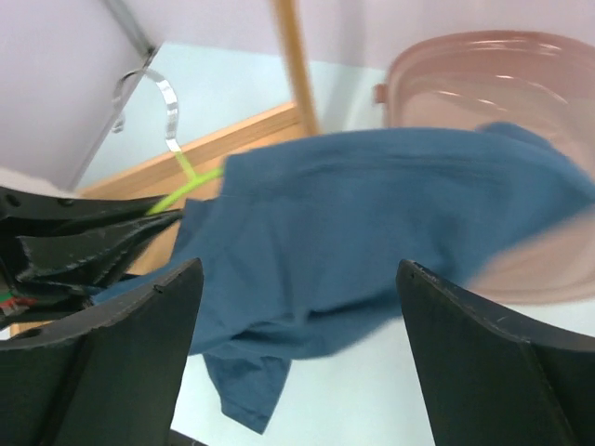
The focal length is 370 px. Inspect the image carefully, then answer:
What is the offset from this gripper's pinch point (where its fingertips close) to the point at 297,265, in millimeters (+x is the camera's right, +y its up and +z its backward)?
(-2, -9, -91)

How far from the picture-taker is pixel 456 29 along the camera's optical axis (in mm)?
585

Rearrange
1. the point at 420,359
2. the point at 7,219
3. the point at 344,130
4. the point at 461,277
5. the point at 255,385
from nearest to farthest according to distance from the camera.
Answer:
the point at 420,359
the point at 7,219
the point at 461,277
the point at 255,385
the point at 344,130

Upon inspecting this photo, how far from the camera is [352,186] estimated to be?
0.698ft

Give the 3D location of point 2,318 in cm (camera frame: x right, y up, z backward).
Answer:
(-14.9, -4.6, -17.9)

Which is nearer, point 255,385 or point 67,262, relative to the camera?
point 67,262

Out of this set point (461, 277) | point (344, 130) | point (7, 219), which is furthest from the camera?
point (344, 130)

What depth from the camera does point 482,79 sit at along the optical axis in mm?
611

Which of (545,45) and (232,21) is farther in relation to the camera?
(232,21)

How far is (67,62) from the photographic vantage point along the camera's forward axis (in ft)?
2.300

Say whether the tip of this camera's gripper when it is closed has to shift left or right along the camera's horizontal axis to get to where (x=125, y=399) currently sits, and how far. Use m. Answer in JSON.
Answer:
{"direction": "left", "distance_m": 0.041}

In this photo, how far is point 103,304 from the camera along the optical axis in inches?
3.78

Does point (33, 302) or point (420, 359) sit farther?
point (33, 302)

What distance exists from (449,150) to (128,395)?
7.17 inches

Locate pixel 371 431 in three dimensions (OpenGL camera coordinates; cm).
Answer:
(9.3, -27.3, -47.8)

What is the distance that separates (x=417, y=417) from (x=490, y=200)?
1.266ft

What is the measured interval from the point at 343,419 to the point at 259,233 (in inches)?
14.41

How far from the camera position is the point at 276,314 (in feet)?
0.846

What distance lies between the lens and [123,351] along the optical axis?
0.085 metres

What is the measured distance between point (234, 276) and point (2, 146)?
0.626 m

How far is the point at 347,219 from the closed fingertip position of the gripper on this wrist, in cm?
8.0

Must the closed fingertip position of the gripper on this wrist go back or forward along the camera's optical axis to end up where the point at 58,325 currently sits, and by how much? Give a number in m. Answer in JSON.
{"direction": "back", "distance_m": 0.067}

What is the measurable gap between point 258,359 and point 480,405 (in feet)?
1.566

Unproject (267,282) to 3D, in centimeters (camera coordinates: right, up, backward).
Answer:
(-2.4, -3.9, -25.2)

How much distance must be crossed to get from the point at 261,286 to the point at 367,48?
582mm

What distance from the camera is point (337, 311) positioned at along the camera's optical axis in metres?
0.256

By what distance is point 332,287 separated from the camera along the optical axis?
0.786 ft
